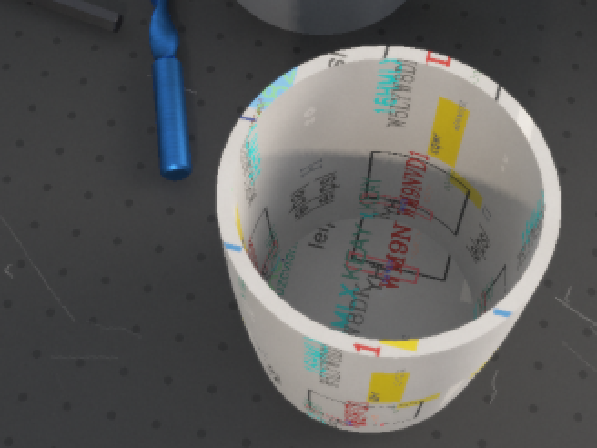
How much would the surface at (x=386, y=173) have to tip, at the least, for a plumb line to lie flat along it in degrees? 4
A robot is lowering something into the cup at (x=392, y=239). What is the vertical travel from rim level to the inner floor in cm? 7.3
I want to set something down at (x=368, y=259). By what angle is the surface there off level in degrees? 0
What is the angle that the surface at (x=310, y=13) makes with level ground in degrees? 83
